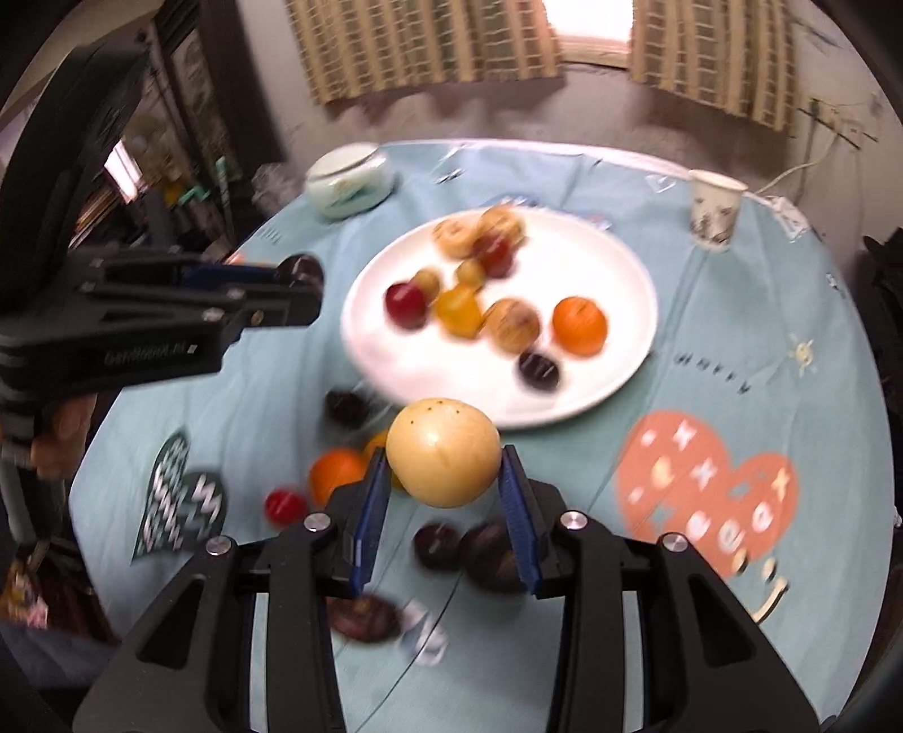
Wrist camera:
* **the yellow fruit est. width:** 3.6 cm
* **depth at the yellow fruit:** 9.8 cm
